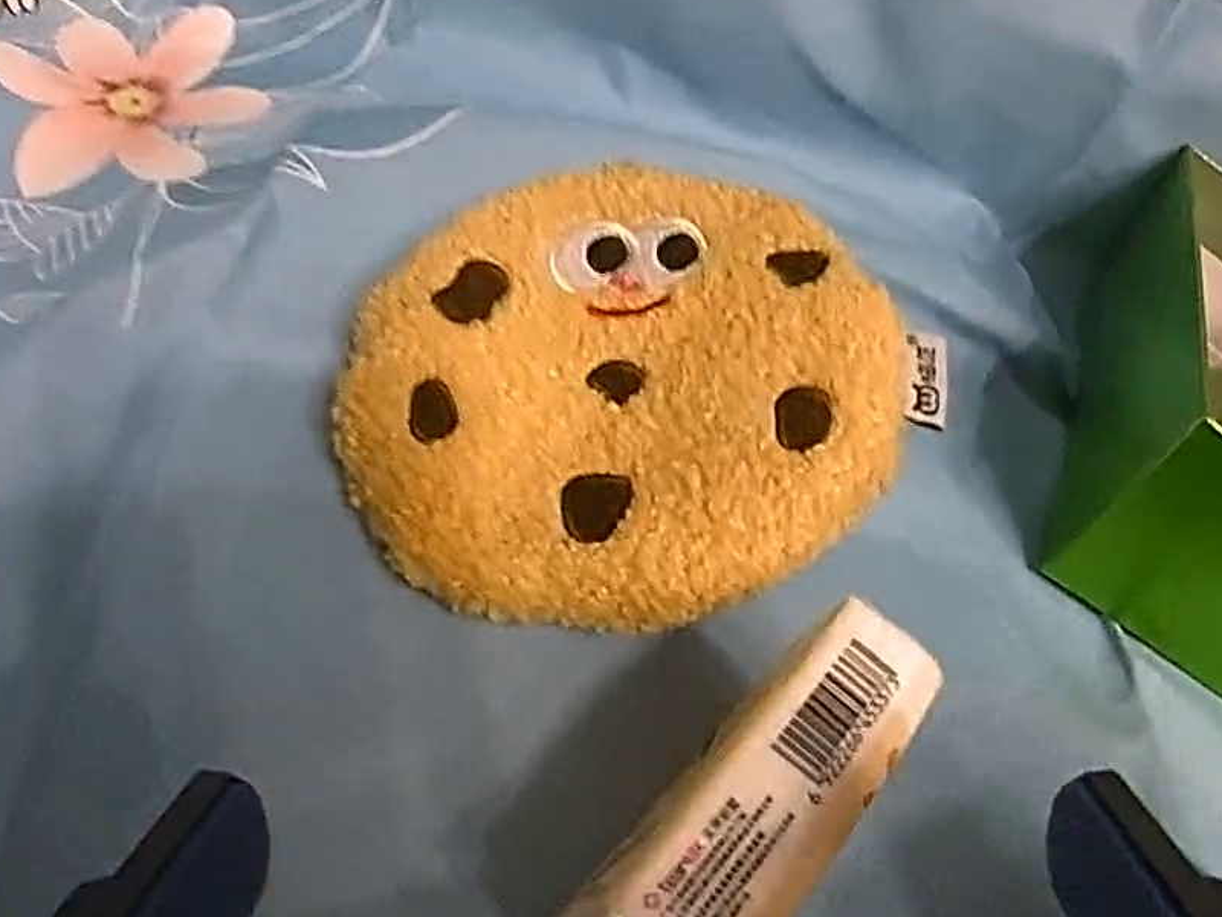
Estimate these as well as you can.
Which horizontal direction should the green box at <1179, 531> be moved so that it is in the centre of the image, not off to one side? Left
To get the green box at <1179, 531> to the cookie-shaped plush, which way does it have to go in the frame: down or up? Up
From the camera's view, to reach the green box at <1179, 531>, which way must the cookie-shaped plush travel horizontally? Right
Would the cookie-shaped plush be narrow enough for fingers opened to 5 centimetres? No
